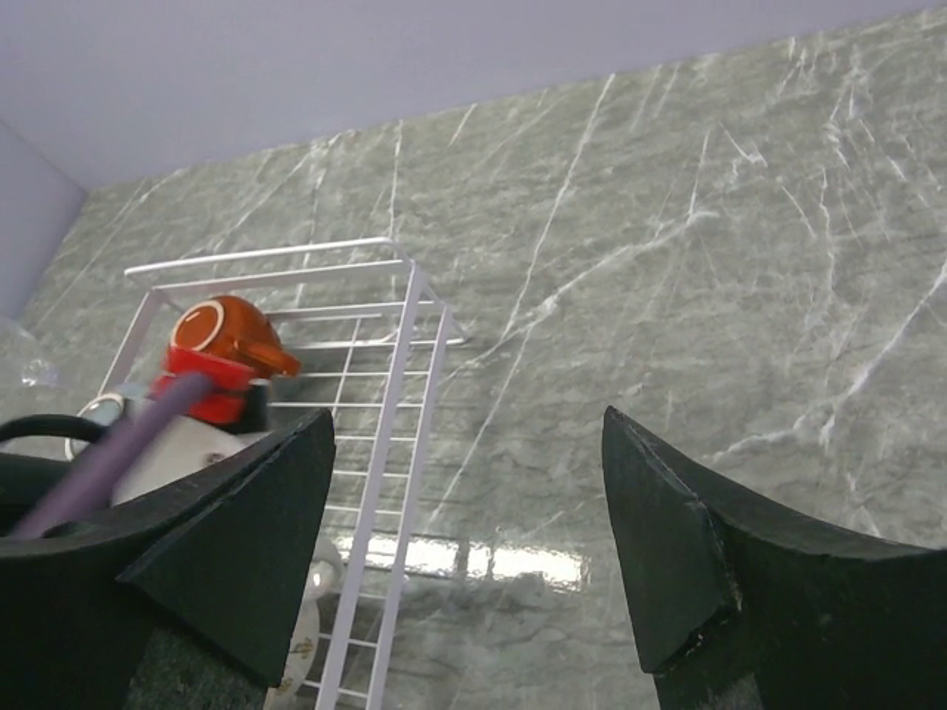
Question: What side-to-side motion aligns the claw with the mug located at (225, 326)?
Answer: Left 19.7 centimetres

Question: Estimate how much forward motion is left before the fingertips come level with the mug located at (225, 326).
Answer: Approx. 21.9 centimetres

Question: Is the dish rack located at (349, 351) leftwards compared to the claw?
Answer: Yes

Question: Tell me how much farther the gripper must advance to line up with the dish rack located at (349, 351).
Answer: Approx. 25.5 centimetres

